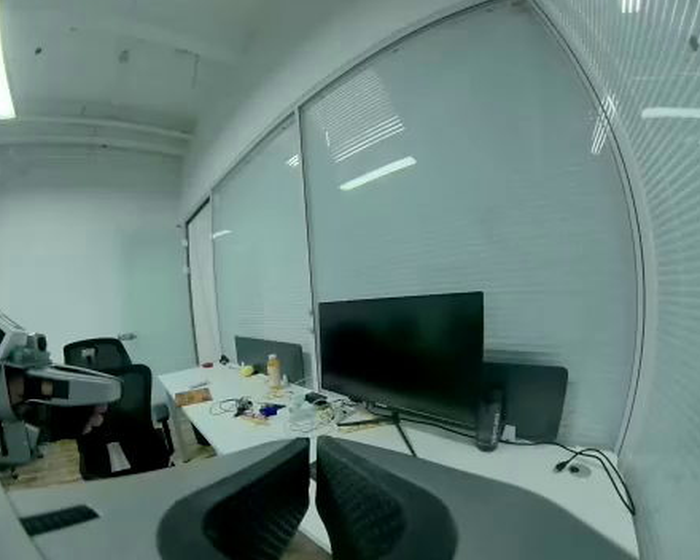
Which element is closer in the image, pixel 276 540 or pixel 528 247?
pixel 276 540

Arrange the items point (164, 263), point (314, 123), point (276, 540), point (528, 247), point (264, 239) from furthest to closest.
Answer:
1. point (164, 263)
2. point (264, 239)
3. point (314, 123)
4. point (528, 247)
5. point (276, 540)

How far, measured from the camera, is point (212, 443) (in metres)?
0.63

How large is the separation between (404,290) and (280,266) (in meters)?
0.78

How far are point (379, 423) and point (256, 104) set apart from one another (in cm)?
228.7

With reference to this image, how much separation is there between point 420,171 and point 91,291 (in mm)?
3279

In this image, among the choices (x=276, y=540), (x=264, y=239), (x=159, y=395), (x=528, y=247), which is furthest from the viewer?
(x=159, y=395)

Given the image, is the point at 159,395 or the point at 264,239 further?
the point at 159,395

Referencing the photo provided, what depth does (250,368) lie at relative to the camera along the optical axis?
1.45 meters

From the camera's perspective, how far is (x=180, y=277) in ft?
8.38

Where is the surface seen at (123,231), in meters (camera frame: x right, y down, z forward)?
(-2.655, -0.714, 2.168)

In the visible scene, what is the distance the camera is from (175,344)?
234.9cm

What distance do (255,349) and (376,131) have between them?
4.703 ft

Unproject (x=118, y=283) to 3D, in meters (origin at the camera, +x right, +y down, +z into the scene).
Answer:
(-2.626, -0.073, 2.039)

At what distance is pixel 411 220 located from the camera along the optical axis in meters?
0.91

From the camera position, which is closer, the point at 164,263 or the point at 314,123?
the point at 314,123

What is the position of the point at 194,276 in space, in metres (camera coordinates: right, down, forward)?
(-1.801, -0.102, 2.485)

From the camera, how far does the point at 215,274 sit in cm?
200.2

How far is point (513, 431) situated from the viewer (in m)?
0.59

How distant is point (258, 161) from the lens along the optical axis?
161.0 cm

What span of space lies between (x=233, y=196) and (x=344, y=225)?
1256 mm

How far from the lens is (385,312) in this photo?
76.1 cm

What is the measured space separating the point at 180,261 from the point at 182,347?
1.08 metres
